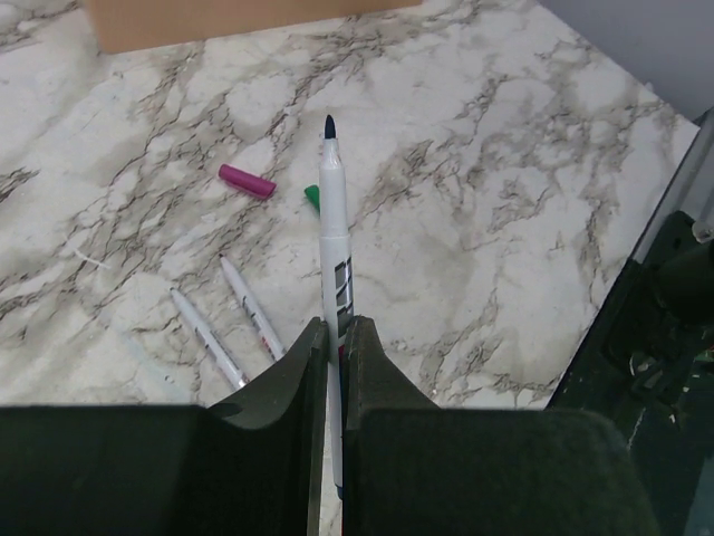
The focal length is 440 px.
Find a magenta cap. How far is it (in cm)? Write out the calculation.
Pixel: (239, 179)
Edge pixels: (218, 171), (272, 193)
Apparent span = sqrt((272 - 218)**2 + (193 - 171)**2) = 58 px
Physical span ~ 4.2 cm
Depth = focal length * physical span / apparent span = 440 * 4.2 / 58 = 31.9 cm
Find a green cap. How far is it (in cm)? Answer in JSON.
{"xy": [310, 192], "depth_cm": 33.1}
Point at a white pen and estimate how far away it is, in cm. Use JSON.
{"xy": [266, 334], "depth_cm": 28.3}
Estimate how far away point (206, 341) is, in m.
0.275
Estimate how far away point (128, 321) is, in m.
0.272
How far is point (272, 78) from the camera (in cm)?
37.8
